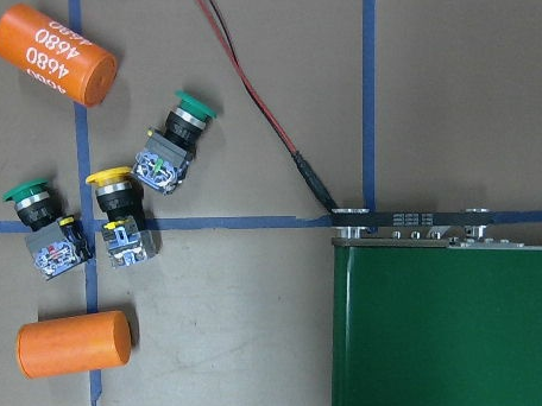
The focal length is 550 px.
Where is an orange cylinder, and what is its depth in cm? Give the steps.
Location: (39, 45)
Edge pixels: (39, 79), (68, 30)
Apparent size = √((68 − 39)² + (79 − 30)²) = 57 px
Actual size ≈ 4.3 cm
Distance = focal length × actual size ÷ apparent size = 550 × 4.3 ÷ 57 = 41.5 cm
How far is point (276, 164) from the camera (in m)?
0.462
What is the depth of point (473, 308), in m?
0.399
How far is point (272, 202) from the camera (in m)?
0.465
